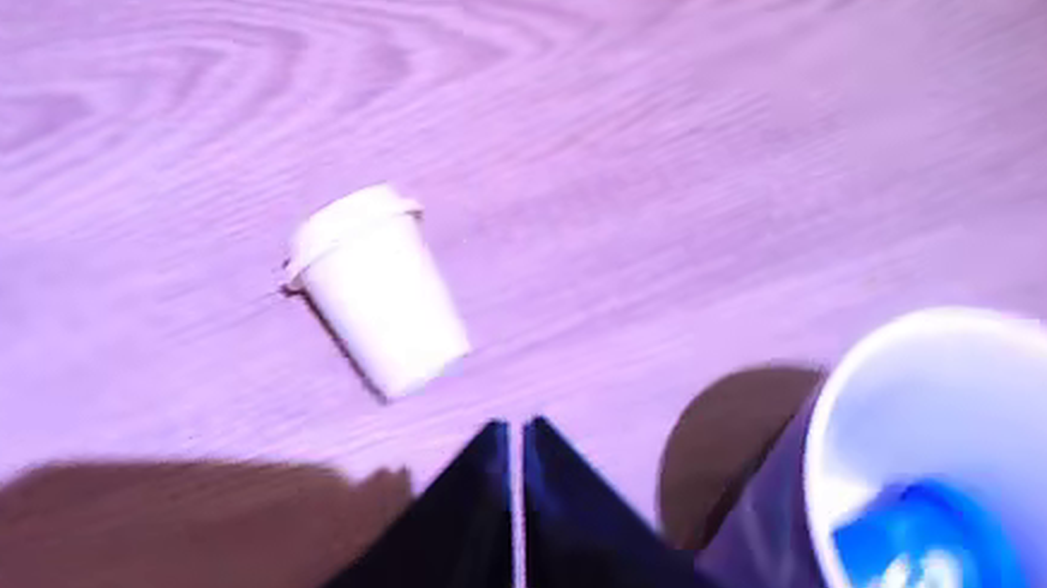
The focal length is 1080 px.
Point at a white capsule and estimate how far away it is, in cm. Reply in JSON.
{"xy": [378, 294], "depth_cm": 24.8}
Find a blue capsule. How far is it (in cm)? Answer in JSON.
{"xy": [925, 570], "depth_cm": 22.6}
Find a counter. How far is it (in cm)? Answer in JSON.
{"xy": [702, 13], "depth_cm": 34.8}
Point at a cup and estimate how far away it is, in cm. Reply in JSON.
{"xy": [1002, 418], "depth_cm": 22.6}
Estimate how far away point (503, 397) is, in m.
0.266
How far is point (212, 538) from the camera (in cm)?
23.5
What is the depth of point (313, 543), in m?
0.239
